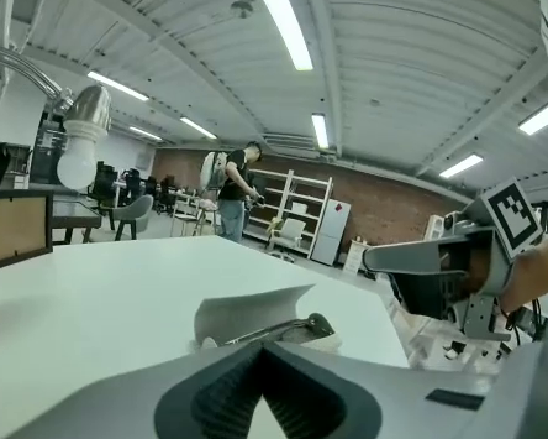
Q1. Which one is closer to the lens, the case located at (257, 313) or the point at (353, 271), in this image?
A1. The case located at (257, 313)

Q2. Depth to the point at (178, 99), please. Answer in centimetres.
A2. ~351.8 cm

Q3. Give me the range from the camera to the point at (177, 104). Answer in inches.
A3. ~147.7 in

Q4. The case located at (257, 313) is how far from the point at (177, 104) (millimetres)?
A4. ~5066 mm

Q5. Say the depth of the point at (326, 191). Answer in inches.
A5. ~172.2 in

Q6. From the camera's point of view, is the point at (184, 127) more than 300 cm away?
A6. Yep

